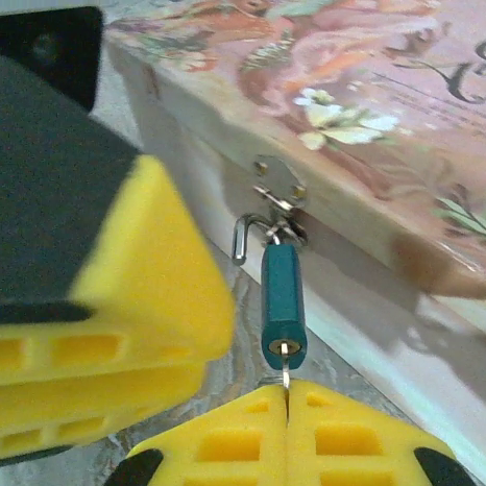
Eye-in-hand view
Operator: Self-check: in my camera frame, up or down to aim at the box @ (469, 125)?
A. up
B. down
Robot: A
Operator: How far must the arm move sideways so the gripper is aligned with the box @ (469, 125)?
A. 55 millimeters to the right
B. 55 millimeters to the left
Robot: A
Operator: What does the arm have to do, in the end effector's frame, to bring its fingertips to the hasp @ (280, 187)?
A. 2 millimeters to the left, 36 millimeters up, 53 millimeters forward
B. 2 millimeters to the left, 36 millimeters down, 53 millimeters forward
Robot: A
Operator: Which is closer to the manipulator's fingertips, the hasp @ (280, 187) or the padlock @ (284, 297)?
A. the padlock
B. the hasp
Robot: A
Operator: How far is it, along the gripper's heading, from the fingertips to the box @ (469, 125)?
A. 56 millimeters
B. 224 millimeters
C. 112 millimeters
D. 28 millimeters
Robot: A
